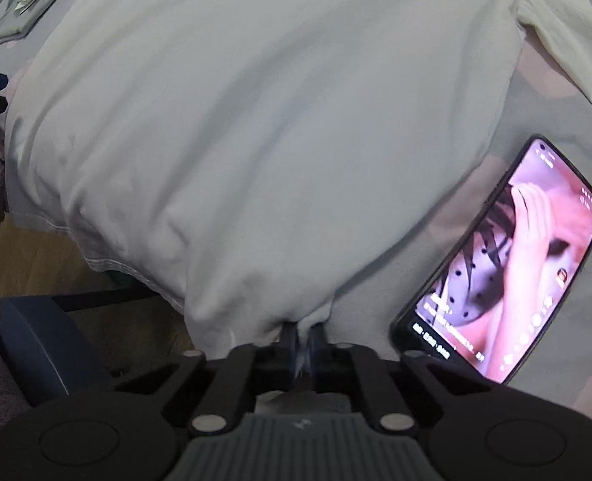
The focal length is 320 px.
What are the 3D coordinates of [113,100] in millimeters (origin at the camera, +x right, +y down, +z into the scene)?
(-135, -105, 193)

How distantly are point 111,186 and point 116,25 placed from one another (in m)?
0.17

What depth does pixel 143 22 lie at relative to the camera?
205mm

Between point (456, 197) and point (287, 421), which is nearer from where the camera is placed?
point (287, 421)

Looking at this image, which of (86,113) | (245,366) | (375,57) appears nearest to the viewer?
(245,366)

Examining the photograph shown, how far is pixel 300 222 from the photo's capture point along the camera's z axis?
16.3cm

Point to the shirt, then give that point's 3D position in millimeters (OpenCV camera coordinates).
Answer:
(245, 137), at (-29, -59, 175)

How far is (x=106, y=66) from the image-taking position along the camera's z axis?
20.1 centimetres

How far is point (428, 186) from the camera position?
156 mm

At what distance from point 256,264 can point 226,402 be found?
10.2 cm

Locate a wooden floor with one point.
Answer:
[23,257]

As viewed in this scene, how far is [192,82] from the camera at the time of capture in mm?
184

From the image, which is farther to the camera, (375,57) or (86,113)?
(86,113)

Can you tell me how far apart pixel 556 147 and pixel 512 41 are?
0.300 ft

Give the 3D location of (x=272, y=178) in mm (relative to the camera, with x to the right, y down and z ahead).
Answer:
(-13, -33, 170)

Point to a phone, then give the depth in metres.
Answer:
[498, 262], 0.147 metres

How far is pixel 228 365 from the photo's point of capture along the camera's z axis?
8.0cm

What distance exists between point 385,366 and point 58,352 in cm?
27.0

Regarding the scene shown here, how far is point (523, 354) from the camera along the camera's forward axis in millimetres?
137

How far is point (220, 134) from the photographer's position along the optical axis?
17.7 centimetres
